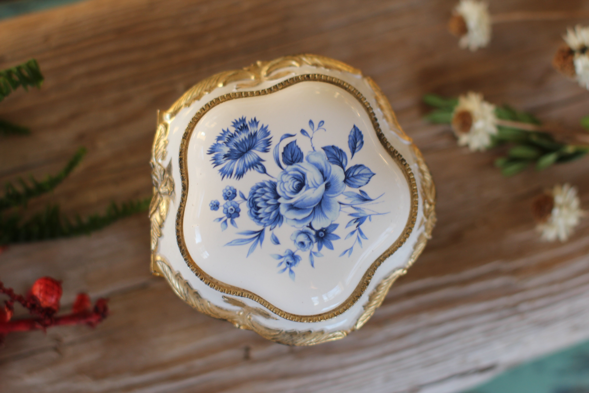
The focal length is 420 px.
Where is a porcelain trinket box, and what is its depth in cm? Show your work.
Pixel: (287, 198)
Edge pixels: (204, 81), (369, 316)
Size in the image = √((369 - 204)² + (316 - 81)²) = 287 px
Physical size ≈ 10.9 cm
Depth = focal length × physical size / size in the image = 420 × 10.9 / 287 = 16.0 cm
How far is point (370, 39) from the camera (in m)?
0.215
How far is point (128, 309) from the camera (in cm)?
20.6
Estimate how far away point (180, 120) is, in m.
0.164
